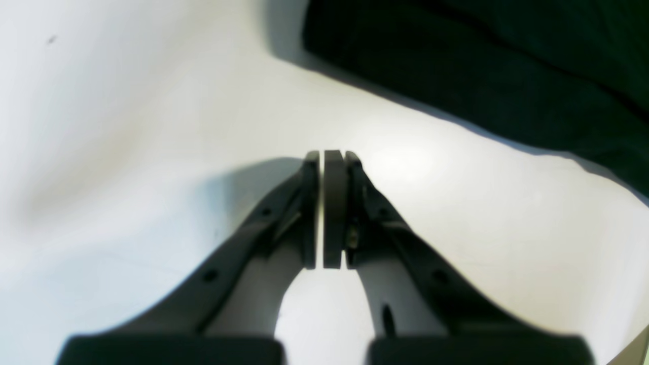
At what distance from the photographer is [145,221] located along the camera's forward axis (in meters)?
0.093

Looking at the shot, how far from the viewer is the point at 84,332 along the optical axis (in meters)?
0.086

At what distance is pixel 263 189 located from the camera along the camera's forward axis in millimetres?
109

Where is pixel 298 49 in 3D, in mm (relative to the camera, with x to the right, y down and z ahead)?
(-13, -58, 117)

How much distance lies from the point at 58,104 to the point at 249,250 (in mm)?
80

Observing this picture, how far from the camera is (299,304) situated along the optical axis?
0.115 meters

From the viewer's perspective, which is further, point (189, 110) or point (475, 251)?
point (475, 251)

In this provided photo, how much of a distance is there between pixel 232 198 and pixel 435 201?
0.104m

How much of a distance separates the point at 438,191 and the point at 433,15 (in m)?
0.093

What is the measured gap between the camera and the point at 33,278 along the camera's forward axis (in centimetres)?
8.1

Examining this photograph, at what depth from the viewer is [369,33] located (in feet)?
0.429

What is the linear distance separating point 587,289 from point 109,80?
318mm

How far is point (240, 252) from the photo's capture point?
67mm

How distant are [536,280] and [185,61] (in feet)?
0.771

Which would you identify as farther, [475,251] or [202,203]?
[475,251]

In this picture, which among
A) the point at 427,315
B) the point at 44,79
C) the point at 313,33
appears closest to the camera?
the point at 427,315

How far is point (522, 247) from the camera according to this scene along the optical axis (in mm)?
177

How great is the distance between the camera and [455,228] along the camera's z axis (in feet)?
0.503

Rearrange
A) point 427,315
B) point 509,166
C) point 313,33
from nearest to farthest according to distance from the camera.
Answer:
point 427,315 → point 313,33 → point 509,166

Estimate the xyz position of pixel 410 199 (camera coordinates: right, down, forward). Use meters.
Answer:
(0.042, 0.008, 0.142)

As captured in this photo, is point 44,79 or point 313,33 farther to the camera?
point 313,33

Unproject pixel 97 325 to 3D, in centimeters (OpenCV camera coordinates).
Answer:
(-7.5, 4.5, 8.7)

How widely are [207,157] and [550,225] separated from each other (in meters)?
0.218
